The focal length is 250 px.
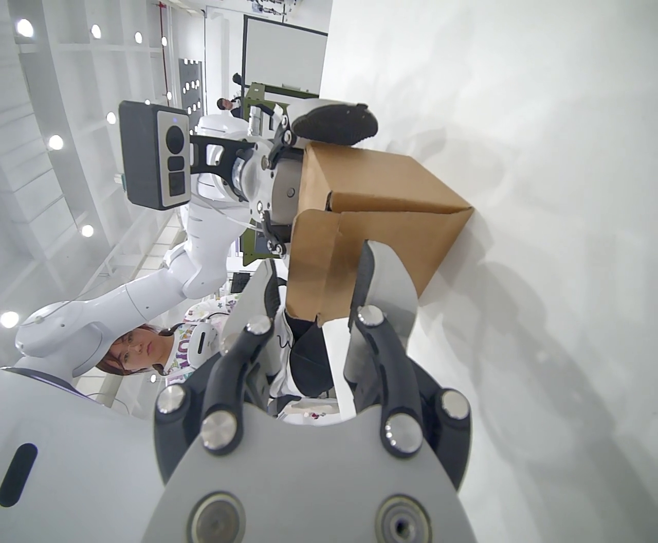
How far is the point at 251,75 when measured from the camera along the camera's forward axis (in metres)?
1.20

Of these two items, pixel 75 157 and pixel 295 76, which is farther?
pixel 75 157

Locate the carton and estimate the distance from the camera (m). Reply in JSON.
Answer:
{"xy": [382, 180], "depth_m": 0.122}

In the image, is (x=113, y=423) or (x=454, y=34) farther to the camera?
(x=113, y=423)

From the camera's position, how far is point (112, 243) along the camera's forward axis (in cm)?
462.5

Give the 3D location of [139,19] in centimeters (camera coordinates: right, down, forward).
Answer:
(-345.4, -440.4, 404.2)

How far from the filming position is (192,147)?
208mm

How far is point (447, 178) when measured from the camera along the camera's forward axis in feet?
0.48

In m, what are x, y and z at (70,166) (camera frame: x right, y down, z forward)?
(-4.125, -1.455, 3.643)

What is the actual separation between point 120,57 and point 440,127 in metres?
6.34

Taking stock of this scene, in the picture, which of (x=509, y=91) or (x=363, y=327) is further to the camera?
(x=509, y=91)

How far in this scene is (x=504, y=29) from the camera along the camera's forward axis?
0.10m

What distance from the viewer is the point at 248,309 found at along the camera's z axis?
9.5 centimetres

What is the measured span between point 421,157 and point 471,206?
6.6 centimetres

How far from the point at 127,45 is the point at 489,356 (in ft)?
21.56

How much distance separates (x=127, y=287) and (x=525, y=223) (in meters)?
0.59

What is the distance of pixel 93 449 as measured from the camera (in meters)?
0.30

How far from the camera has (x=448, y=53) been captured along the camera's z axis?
144mm
